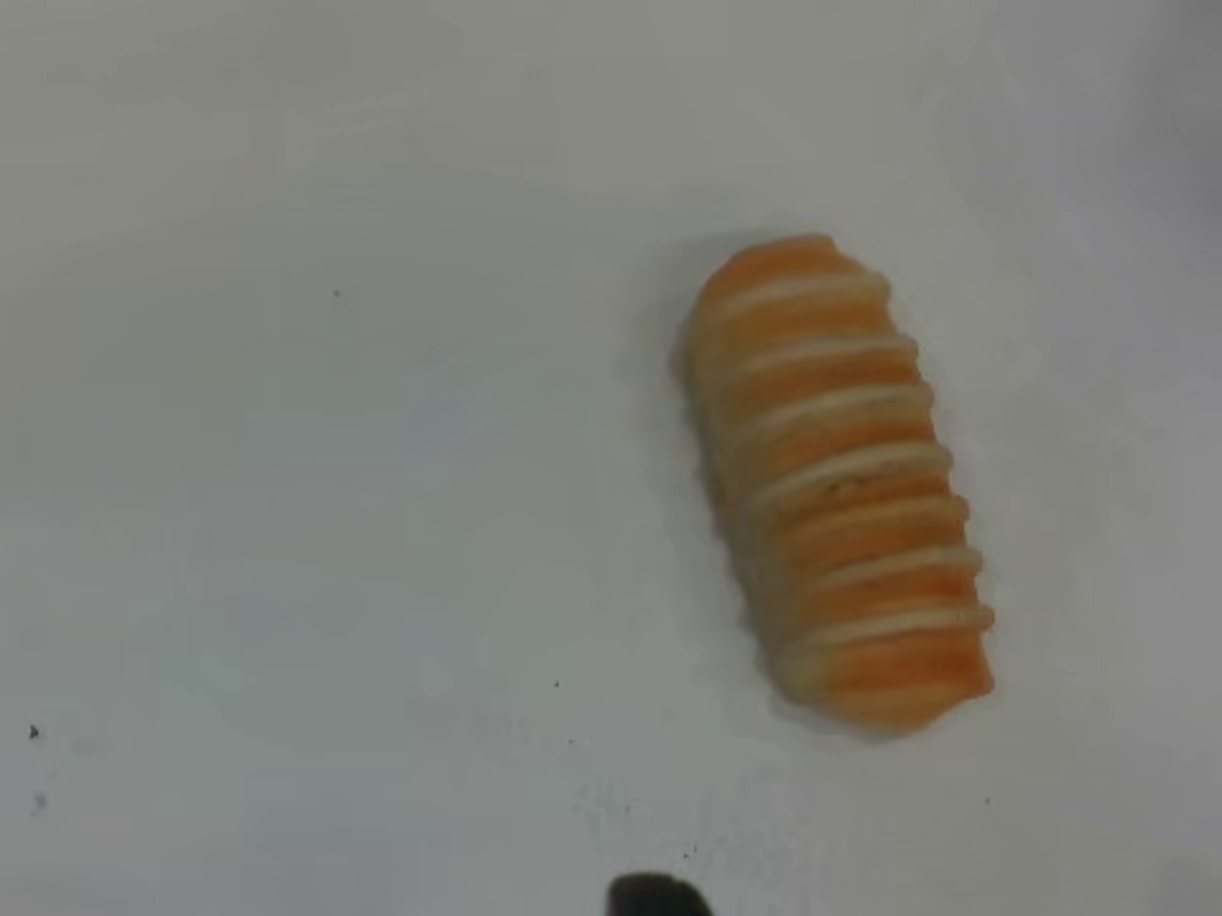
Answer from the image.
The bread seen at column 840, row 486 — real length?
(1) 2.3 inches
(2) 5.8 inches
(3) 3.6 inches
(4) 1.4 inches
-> 2
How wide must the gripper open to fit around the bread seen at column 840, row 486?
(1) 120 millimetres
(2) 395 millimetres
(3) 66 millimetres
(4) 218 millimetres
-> 3
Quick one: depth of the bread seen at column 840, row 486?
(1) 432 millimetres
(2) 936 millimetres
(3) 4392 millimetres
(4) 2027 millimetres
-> 1
